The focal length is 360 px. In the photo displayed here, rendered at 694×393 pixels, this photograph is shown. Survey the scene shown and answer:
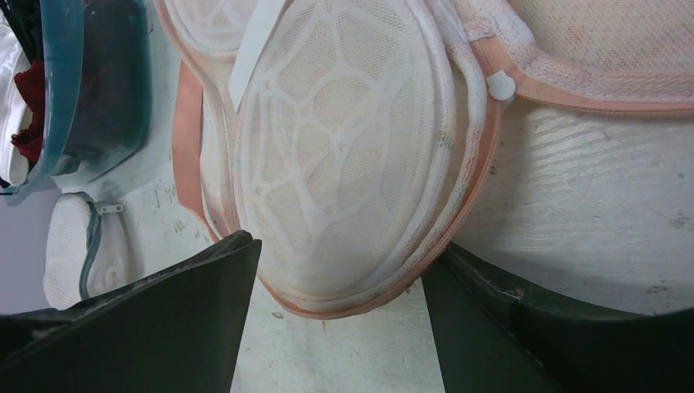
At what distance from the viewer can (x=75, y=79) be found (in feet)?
0.876

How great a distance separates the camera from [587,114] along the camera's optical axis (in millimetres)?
113

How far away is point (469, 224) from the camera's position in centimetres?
14.0

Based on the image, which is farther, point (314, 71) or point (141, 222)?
point (141, 222)

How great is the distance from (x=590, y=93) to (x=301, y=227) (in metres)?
0.138

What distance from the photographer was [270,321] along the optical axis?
0.230 m

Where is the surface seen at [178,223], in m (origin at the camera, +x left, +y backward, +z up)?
(0.147, -0.315, -0.025)

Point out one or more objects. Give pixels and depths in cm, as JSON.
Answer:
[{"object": "grey zipper", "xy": [88, 246], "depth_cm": 36.1}]

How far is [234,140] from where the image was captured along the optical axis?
24.8 cm

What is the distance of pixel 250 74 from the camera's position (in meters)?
0.215

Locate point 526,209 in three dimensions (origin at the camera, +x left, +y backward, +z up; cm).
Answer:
(-6.5, -12.6, -0.5)

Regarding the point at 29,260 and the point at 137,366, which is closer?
the point at 137,366

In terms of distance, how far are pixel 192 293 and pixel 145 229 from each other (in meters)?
0.329

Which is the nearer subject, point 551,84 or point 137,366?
point 137,366

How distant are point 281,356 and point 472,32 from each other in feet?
0.675

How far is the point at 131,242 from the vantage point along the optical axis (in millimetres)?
401

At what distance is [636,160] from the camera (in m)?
0.105

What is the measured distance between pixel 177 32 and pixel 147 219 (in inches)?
7.70
